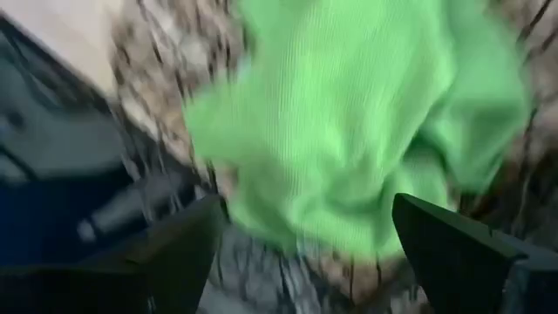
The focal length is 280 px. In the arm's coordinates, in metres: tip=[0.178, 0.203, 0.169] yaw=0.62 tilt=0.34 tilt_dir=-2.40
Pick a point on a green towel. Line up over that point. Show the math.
Green towel: at (350, 113)
Spot straight below the gripper: (337, 150)
Offset right in the image: about 0.004 m
Offset up in the image: about 0.021 m
Image right, in the arm's axes = (cos(yaw), sin(yaw)) = (cos(0.62), sin(0.62)) = (0.814, 0.581)
Image up, in the arm's axes = (-sin(yaw), cos(yaw)) = (-0.581, 0.814)
Move = offset right * image right + offset up * image up = 0.004 * (0.814, 0.581) + 0.021 * (-0.581, 0.814) = (-0.009, 0.019) m
New position = tip + move = (0.178, 0.203) + (-0.009, 0.019) = (0.169, 0.222) m
Distance to move = sqrt((-0.009)^2 + 0.019^2) = 0.021 m
Lined up already (within 0.02 m)? 0.021 >= 0.02, so no
